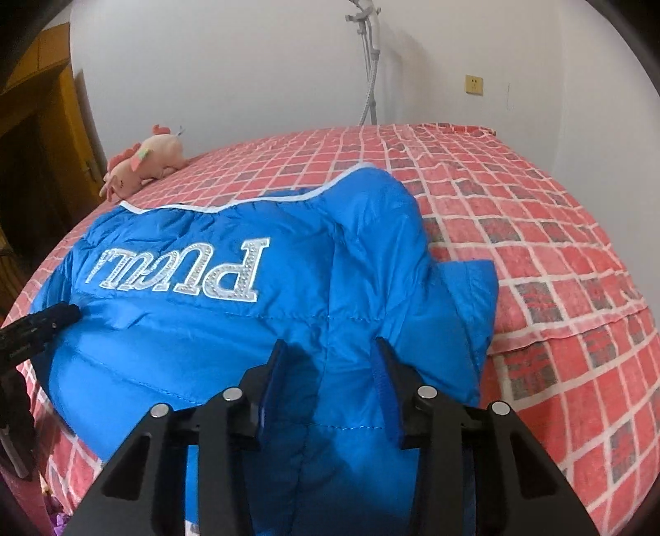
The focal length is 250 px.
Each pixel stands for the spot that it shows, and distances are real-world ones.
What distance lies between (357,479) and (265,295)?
108 millimetres

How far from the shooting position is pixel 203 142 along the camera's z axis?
108.8cm

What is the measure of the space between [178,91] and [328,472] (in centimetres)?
156.1

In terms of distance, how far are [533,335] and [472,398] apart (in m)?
0.102

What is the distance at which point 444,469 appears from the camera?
0.145 ft

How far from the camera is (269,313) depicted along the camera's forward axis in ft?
0.450

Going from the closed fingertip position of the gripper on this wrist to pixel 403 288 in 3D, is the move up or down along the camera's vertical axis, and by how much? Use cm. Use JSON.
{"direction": "up", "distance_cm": 3.2}

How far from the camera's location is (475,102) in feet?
2.555

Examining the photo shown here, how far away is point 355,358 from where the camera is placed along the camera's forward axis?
12.0 centimetres

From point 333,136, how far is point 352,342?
0.610 m

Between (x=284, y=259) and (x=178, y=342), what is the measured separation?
0.082 m

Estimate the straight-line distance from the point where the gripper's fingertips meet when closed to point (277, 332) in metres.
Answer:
0.030

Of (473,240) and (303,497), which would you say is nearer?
(303,497)

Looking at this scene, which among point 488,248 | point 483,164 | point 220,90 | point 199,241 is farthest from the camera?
point 220,90

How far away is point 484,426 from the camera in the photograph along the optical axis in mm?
60

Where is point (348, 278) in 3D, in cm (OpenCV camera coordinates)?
(1.1, -0.1, 15.1)

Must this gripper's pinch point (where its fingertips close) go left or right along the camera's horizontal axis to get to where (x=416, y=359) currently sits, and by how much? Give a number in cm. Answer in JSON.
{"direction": "right", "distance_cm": 3.6}

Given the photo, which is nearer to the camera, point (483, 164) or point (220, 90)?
point (483, 164)

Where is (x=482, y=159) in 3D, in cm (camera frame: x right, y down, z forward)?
(30.0, -23.9, 38.9)

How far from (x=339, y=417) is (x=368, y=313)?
5.8 centimetres

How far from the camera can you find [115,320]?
0.136 m

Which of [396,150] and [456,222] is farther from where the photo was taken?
[396,150]

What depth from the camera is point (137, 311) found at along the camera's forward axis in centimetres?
13.8

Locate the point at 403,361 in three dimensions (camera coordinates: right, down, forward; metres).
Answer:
(0.032, 0.035, 0.103)

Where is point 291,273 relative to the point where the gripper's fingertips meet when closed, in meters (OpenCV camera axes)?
(-0.024, -0.041, 0.023)

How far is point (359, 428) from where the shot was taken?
0.095 meters

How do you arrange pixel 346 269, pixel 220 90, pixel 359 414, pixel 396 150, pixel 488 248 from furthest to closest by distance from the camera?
1. pixel 220 90
2. pixel 396 150
3. pixel 488 248
4. pixel 346 269
5. pixel 359 414
